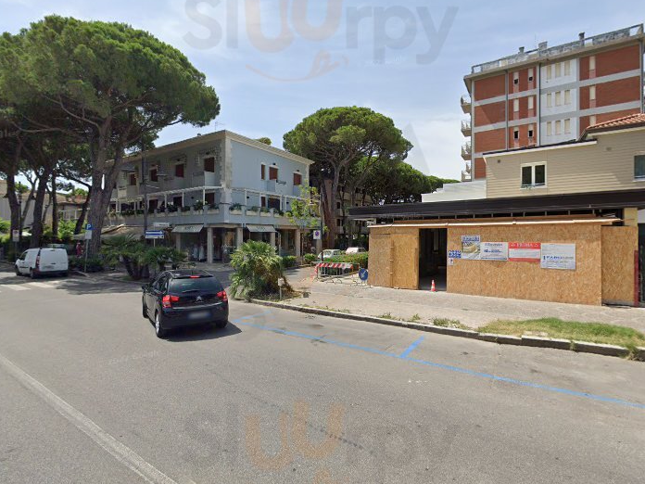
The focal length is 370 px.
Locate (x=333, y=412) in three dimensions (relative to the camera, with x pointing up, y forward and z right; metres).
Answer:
(-2.09, 4.53, 0.13)

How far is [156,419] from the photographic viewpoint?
4.34 m

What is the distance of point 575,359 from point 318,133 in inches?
1343

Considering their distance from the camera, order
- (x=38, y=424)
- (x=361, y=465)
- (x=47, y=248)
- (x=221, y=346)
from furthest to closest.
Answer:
(x=47, y=248) → (x=221, y=346) → (x=38, y=424) → (x=361, y=465)

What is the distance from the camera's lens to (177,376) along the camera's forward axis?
5716 mm

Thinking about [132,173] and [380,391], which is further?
[132,173]

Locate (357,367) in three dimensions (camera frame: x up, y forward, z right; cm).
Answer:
(-212, 622, 58)

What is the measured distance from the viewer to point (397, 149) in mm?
37741

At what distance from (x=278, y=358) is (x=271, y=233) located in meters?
27.7

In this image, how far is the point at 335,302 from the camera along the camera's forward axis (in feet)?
39.7

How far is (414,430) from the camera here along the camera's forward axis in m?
4.09

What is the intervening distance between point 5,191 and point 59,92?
65.7 metres

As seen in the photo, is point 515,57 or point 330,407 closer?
point 330,407

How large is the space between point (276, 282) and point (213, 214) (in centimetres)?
1814

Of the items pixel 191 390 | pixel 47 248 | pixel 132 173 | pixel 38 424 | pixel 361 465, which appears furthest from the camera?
pixel 132 173

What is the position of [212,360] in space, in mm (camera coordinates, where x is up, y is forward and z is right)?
(-2107, 6543, -1964)

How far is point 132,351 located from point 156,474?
4.32 metres

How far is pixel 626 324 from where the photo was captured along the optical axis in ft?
28.7

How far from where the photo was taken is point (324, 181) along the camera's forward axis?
30899mm

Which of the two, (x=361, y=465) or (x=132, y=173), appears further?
(x=132, y=173)

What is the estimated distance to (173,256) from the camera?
19.3m

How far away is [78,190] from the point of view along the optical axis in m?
54.7

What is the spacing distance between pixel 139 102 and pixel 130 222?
14.9 m
